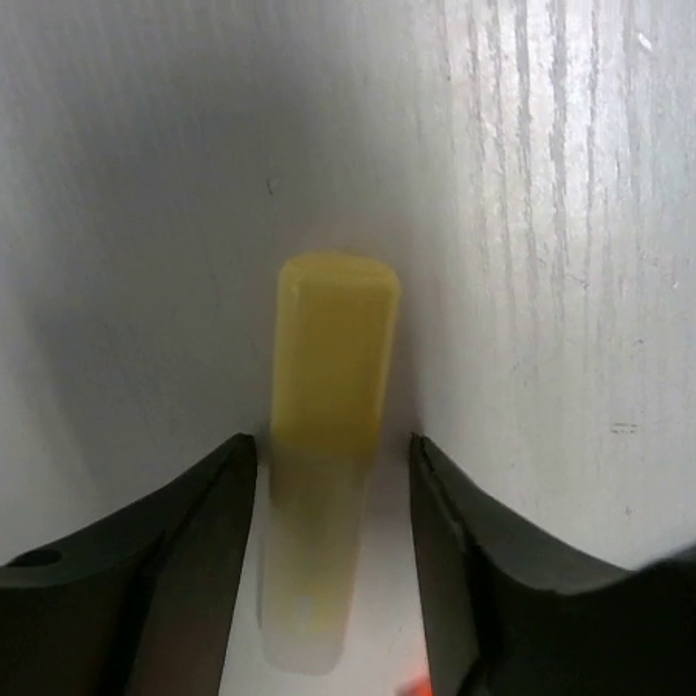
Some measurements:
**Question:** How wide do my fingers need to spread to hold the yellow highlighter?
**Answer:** 2.2 centimetres

